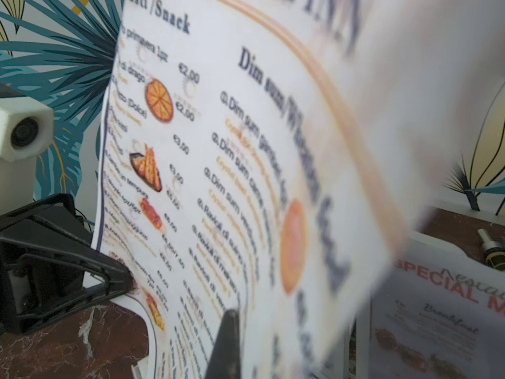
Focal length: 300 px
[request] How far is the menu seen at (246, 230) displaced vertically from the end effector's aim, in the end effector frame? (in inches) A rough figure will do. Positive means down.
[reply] -1
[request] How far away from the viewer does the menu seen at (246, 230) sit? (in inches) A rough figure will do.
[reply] 4
